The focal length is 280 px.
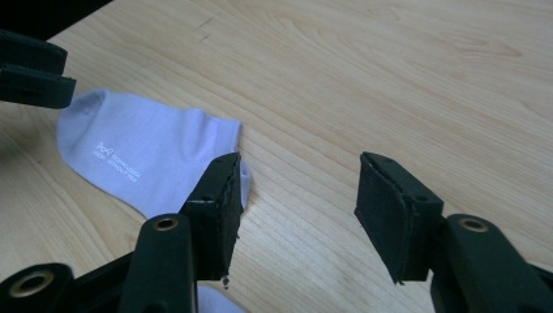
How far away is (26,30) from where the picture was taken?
1.198ft

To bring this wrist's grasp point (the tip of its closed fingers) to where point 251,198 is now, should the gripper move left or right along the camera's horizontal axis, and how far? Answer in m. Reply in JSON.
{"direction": "left", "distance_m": 0.025}

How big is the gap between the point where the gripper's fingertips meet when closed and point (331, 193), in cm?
7.1

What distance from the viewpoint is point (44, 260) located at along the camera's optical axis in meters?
0.178

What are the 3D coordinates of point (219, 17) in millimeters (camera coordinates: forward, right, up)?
(301, -60, 148)

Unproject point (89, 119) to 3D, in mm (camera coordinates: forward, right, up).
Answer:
(233, -155, 31)

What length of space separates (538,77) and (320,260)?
206mm

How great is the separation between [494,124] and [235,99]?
0.611 ft

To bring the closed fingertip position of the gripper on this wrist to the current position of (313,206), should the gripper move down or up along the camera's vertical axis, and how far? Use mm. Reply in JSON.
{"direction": "down", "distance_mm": 24}

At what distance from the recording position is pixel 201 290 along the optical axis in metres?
0.153

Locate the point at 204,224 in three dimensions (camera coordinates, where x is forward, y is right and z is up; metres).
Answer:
(0.072, -0.018, -0.017)

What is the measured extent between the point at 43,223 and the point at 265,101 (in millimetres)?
178

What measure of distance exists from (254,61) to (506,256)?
23.3 centimetres

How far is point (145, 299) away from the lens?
0.048m

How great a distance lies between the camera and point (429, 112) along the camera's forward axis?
0.199 meters

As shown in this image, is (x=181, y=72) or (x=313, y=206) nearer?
(x=313, y=206)

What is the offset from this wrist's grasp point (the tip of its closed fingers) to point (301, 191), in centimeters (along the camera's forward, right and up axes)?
(6.8, 0.8, -1.6)

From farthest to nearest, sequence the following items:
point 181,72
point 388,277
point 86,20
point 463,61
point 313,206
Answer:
point 86,20 → point 181,72 → point 463,61 → point 313,206 → point 388,277

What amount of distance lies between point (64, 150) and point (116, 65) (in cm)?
10.2

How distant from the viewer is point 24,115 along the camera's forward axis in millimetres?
257

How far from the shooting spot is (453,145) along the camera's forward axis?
7.21 inches

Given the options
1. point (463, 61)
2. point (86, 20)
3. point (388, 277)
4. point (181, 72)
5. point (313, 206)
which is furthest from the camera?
point (86, 20)

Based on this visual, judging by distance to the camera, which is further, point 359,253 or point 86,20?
point 86,20

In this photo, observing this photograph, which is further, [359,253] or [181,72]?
[181,72]

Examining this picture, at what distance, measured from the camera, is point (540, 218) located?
0.153 meters

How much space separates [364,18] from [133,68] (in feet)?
0.742

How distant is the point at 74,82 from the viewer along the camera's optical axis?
7.97 inches
